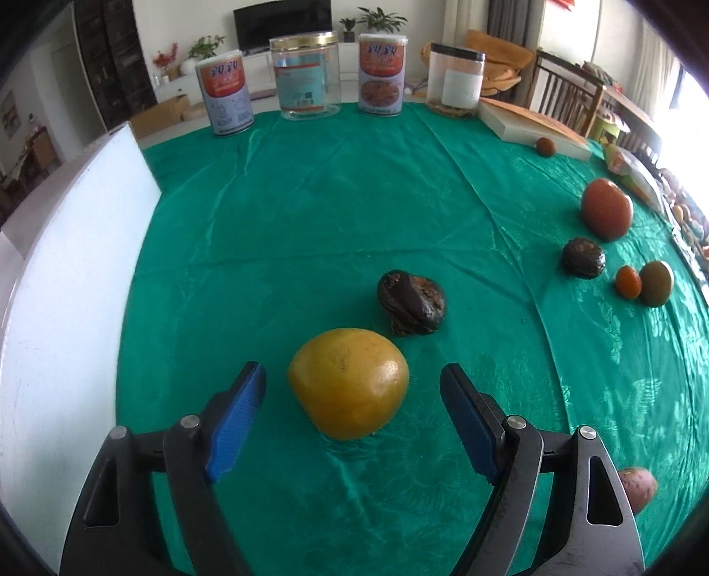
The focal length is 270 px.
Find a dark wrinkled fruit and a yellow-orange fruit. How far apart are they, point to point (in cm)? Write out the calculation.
Dark wrinkled fruit: pixel (412, 303), depth: about 13.1 cm
Yellow-orange fruit: pixel (349, 382), depth: about 9.7 cm
Gap in the image plane: about 4.1 cm
Depth gap = 13.1 - 9.7 = 3.4 cm
Total distance = sqrt(gap in the image plane^2 + depth gap^2) = sqrt(4.1^2 + 3.4^2) = 5.3 cm
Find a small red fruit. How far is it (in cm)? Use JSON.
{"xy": [545, 146], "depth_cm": 27.0}
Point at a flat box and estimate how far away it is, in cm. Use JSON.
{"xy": [532, 124], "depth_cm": 28.6}
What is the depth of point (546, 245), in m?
0.188
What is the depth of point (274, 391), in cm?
13.5
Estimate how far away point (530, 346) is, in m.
0.143
